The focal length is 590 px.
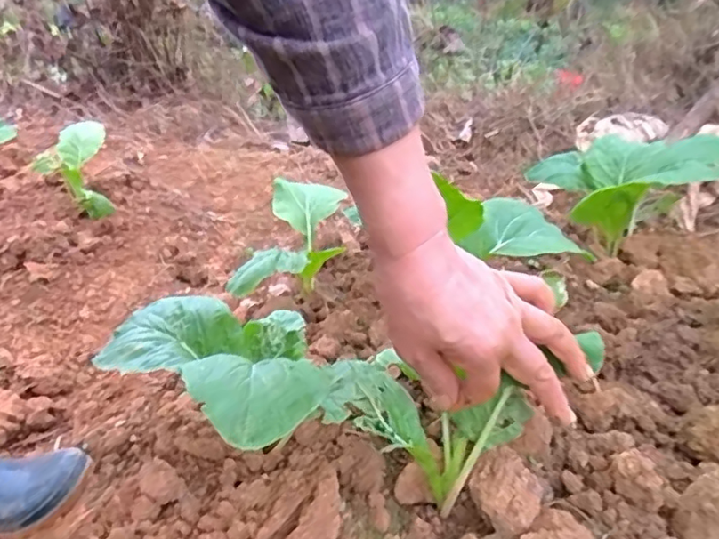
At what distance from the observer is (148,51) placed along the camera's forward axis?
1.701m

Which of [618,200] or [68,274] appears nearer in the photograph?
[618,200]

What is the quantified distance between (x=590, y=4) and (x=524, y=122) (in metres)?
0.377

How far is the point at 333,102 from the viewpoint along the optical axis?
324 millimetres

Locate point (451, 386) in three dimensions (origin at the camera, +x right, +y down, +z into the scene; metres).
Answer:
(0.061, 0.078, 0.396)

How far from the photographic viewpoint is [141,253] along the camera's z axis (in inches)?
41.20

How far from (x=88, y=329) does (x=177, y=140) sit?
0.857 meters

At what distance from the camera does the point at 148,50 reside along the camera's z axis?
1701 mm

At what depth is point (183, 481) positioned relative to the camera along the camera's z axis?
1.629ft

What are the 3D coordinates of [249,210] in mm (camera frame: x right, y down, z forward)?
(-248, -133, 1311)

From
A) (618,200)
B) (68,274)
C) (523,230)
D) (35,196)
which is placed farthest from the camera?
(35,196)

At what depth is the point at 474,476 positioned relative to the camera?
0.438 metres

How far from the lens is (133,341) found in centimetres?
47.1

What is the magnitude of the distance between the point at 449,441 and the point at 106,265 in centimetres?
74.5

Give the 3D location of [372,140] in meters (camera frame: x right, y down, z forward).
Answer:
(0.007, -0.073, 0.332)

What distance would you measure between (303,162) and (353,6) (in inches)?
48.44

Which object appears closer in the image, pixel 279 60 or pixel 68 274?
pixel 279 60

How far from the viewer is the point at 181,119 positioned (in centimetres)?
163.6

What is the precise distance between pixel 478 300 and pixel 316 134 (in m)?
0.141

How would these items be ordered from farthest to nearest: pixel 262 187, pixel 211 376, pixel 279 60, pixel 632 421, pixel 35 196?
pixel 262 187
pixel 35 196
pixel 632 421
pixel 211 376
pixel 279 60

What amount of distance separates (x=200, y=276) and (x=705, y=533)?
0.802 metres

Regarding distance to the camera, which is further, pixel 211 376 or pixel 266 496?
pixel 266 496

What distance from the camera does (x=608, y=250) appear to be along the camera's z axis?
84.7 cm
